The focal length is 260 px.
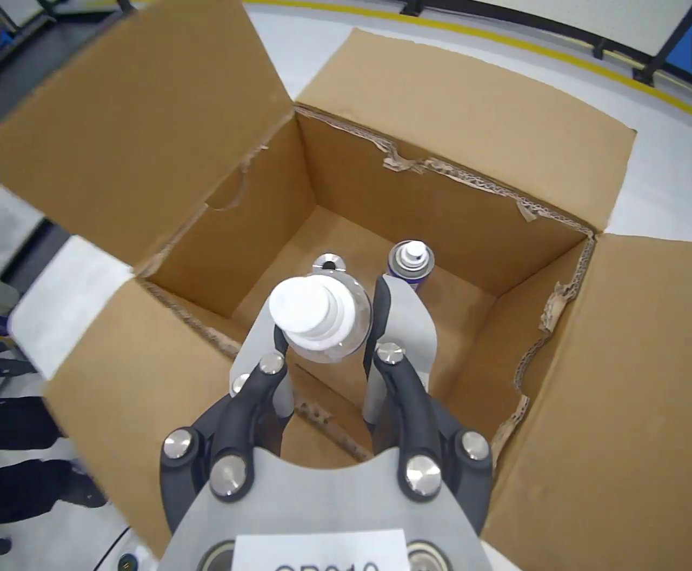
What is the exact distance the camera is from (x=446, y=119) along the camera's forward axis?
0.786 feet

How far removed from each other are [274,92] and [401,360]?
27.9 cm

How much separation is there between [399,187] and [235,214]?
178mm

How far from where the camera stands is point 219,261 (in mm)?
297

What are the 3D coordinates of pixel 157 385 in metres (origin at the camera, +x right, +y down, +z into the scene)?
(-0.126, 0.070, 0.182)

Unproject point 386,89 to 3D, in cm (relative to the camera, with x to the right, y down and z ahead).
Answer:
(5.0, -20.2, 26.1)

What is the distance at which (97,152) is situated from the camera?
0.17 metres

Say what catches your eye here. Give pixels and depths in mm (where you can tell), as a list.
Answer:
- white-capped bottle (303, 309)
- spray can (413, 260): 251 mm

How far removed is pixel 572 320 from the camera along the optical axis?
0.17 meters

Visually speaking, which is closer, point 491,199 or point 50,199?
point 50,199

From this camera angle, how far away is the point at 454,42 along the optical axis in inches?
58.34

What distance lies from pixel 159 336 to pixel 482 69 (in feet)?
1.26

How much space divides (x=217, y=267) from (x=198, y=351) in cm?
13.3

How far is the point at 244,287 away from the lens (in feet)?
1.18

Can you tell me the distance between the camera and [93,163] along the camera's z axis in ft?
0.55

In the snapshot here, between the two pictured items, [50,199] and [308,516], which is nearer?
[308,516]

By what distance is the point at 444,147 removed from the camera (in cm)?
23.1

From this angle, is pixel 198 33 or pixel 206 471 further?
pixel 198 33
